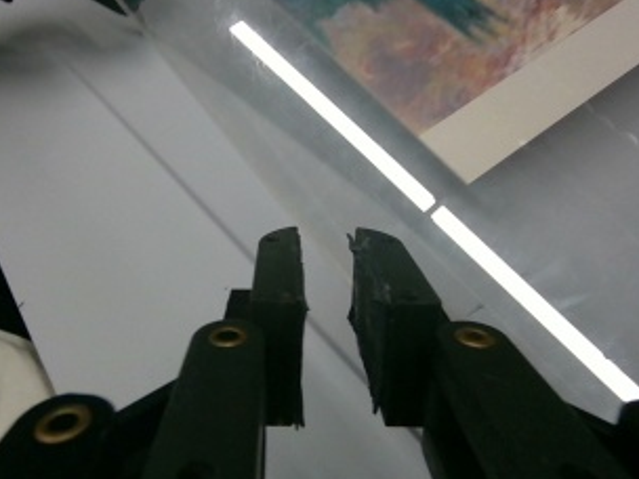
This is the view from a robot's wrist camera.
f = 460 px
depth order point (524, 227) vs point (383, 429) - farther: point (524, 227)
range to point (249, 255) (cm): 17
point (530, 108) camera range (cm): 19
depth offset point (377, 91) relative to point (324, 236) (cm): 4
